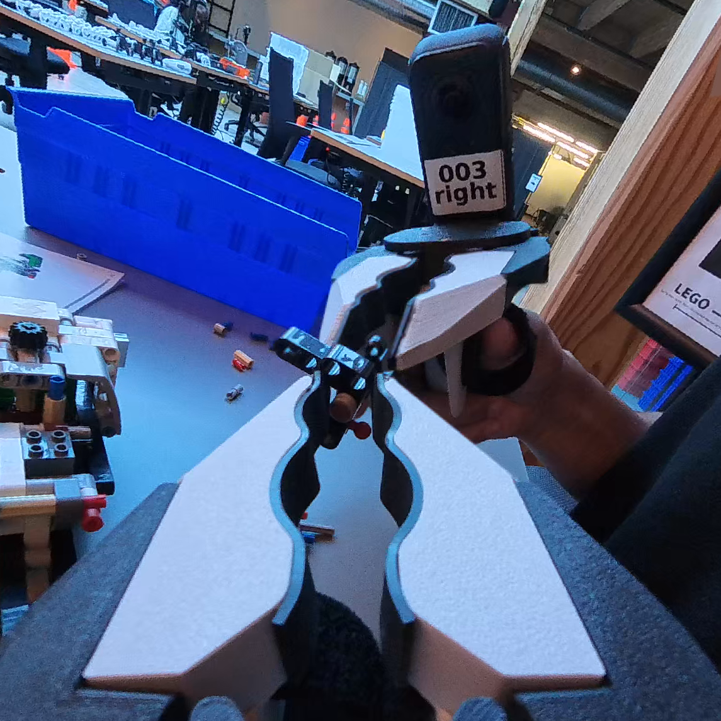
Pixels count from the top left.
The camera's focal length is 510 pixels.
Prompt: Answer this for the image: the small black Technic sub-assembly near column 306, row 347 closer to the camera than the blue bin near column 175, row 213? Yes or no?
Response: yes

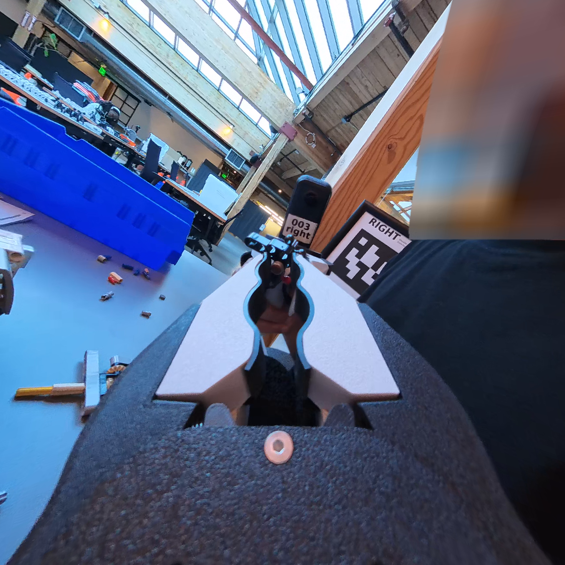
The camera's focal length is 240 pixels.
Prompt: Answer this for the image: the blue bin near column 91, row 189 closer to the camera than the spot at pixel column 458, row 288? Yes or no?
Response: no

